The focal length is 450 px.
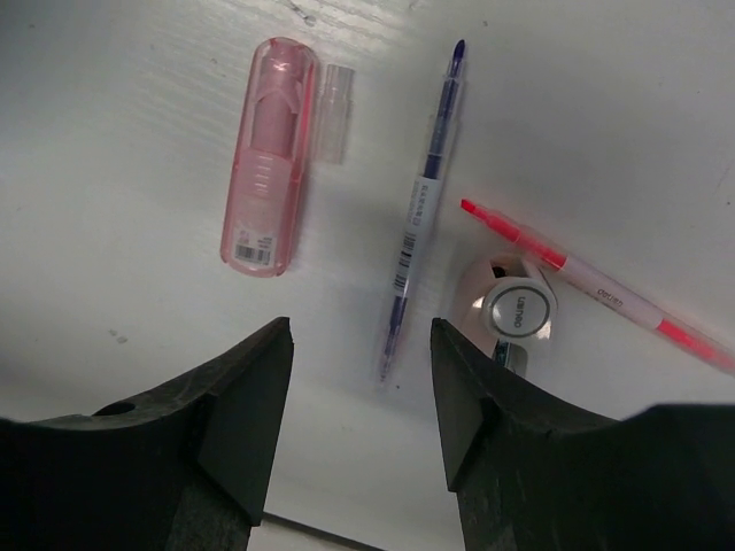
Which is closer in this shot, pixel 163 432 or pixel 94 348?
pixel 163 432

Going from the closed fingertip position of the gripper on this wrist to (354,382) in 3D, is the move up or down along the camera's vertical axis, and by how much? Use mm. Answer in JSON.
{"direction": "down", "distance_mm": 33}

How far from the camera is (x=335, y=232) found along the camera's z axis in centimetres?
18.1

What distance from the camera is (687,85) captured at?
151mm

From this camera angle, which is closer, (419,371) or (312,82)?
(312,82)

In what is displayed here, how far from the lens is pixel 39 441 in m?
0.043

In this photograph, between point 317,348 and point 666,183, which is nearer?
point 666,183

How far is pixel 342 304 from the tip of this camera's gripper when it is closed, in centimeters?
4.6

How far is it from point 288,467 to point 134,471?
19.8cm

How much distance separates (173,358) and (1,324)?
8.3 centimetres

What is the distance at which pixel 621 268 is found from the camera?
17.8 cm

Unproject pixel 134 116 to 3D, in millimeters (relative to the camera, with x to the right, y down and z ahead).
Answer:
(-91, -58, 167)

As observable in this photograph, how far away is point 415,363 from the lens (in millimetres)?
204

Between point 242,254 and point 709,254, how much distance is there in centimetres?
18.1

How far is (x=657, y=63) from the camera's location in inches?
5.86

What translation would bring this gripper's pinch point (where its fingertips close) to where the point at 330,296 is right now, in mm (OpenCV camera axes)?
(-14, -9, 44)

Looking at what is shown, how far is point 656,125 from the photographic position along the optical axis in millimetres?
157

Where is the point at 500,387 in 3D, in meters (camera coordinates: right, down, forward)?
(0.024, 0.023, 0.088)

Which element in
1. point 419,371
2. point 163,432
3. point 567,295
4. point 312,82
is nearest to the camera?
point 163,432

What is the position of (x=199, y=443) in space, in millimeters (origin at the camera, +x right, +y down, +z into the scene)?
(-29, 28, 74)

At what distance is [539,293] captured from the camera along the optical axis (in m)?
0.159

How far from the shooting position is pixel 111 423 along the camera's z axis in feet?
0.208

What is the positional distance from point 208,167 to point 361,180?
2.34 inches

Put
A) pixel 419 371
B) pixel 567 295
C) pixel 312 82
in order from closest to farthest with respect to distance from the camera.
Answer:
pixel 312 82 < pixel 567 295 < pixel 419 371

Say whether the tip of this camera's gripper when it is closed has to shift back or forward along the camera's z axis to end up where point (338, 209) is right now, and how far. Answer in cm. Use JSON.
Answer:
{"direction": "forward", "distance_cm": 2.8}

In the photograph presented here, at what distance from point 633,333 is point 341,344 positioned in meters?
0.126

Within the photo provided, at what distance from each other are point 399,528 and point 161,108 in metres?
0.240
